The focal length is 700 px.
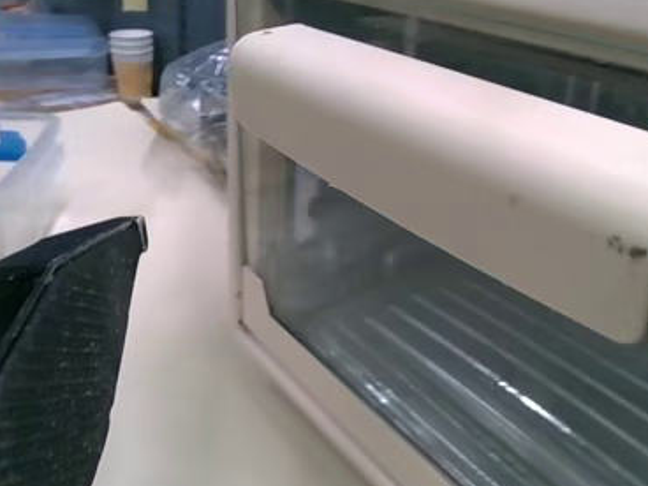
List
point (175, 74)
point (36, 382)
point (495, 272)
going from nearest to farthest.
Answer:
point (36, 382) → point (495, 272) → point (175, 74)

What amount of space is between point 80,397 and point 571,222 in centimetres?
6.7

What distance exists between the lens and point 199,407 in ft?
0.991

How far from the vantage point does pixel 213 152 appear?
512 millimetres

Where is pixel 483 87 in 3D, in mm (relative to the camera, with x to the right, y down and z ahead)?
(31, -31, 134)

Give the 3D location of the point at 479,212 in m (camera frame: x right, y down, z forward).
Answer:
(0.026, -0.005, 0.114)

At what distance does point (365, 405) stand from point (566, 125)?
0.494 feet

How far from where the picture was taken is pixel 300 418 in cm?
29.5

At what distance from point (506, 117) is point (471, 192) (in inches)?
0.59

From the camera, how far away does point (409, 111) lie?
0.425 ft

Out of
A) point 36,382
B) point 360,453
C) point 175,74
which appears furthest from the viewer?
point 175,74

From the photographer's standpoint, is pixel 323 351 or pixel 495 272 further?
pixel 323 351

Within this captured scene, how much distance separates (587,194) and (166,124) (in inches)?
19.31

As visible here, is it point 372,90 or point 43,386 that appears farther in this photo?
point 372,90

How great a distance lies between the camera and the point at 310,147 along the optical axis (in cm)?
16.0

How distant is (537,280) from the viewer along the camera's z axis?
105 millimetres

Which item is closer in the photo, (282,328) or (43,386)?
(43,386)

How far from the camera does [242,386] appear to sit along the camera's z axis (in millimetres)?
314

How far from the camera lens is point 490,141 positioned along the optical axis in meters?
0.112

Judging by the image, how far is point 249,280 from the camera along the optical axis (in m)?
0.289

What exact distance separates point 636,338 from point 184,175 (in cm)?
46.6

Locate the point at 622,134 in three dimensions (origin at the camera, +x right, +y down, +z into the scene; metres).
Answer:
(0.047, -0.017, 0.107)

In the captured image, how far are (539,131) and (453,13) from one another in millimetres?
76
